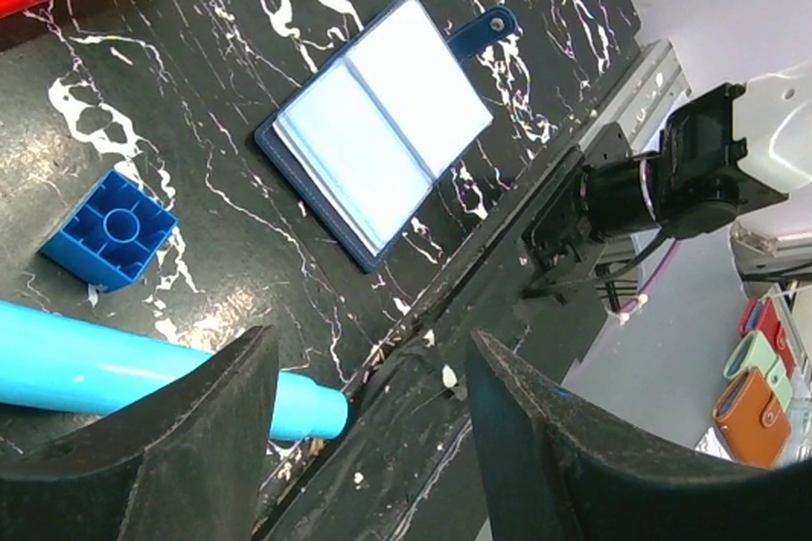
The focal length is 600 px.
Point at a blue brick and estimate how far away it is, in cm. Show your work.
Position in the image: (111, 235)
Opposite edges: (79, 276), (144, 193)
Apparent size = √((144 - 79)² + (276 - 193)²) = 105 px
True size ≈ 4.3 cm
Depth = focal length · true size / apparent size = 600 · 4.3 / 105 = 24.6 cm
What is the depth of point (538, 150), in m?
0.482
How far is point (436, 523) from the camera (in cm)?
35.6
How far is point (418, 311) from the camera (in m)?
0.374
